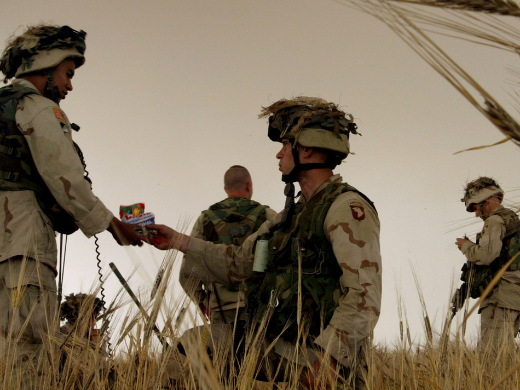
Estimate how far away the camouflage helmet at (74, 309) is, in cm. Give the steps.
Opposite edges: (59, 307), (103, 307)
Real size ≈ 37.9 cm
Size in pixels = 103 − 59 = 44 px
Focal length ≈ 630 px
Depth = focal length × real size ÷ size in pixels = 630 × 37.9 ÷ 44 = 542.7 cm
